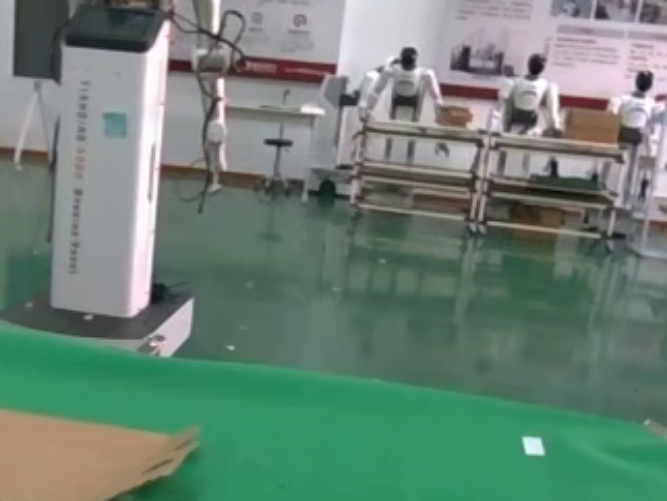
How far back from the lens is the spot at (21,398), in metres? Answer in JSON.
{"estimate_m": 0.684}
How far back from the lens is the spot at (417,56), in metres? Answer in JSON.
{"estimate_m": 6.611}
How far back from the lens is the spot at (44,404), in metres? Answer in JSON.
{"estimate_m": 0.681}
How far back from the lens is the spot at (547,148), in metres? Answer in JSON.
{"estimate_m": 6.060}
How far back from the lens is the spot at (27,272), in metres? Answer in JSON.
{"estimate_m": 3.961}
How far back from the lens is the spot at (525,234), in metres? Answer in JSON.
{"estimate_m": 6.154}
